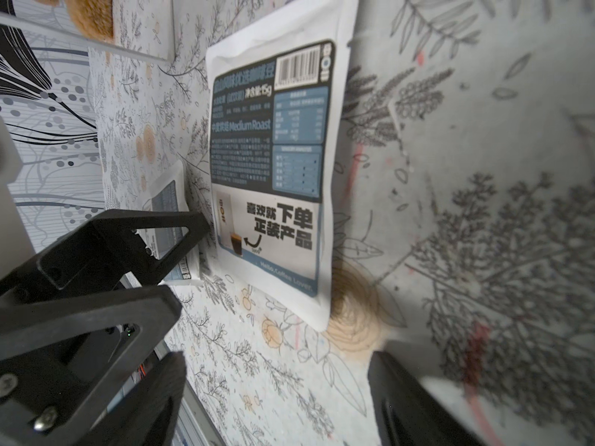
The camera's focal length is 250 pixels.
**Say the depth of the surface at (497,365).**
0.075 m

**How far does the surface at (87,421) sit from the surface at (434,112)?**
0.176 m

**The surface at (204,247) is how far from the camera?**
0.198 m

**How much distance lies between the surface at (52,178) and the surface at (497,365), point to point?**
0.744 m

